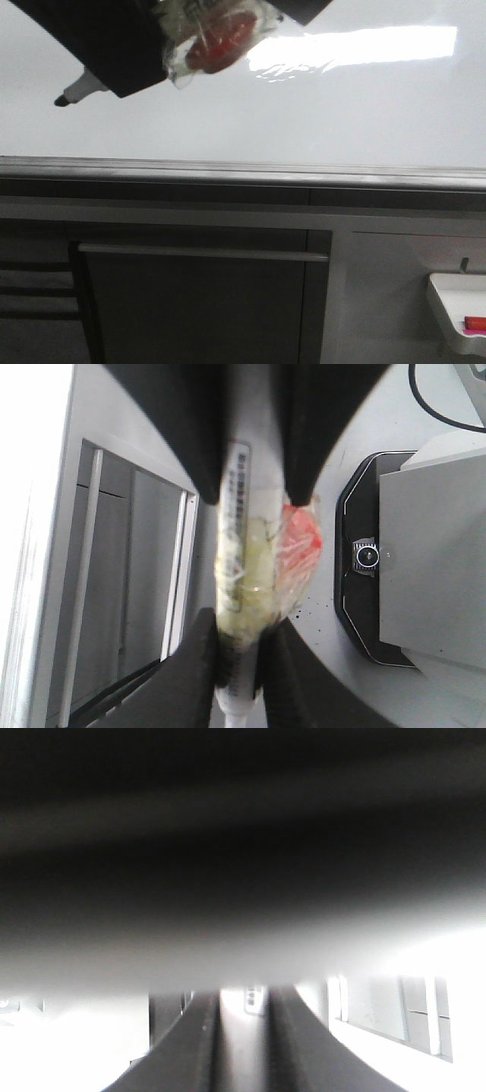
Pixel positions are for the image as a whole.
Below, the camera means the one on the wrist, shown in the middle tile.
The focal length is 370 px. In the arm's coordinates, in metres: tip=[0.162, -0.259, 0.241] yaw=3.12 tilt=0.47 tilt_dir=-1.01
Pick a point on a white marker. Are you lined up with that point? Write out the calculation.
White marker: pixel (244, 500)
Where the gripper would land: (242, 637)
Gap right in the picture ≈ 0.008 m
Gap up in the picture ≈ 0.038 m
Picture right, in the arm's axes = (cos(yaw), sin(yaw)) = (cos(3.12), sin(3.12)) = (-1.000, 0.022)
Picture up, in the arm's axes = (-sin(yaw), cos(yaw)) = (-0.022, -1.000)
Move = gap right * picture right + gap up * picture up = 0.008 * (-1.000, 0.022) + 0.038 * (-0.022, -1.000) = (-0.009, -0.038) m
New position = tip + move = (0.162, -0.259) + (-0.009, -0.038) = (0.153, -0.297) m
Distance to move = sqrt((-0.009)^2 + (-0.038)^2) = 0.039 m
Lined up (within 0.02 m)? 0.039 >= 0.02, so no
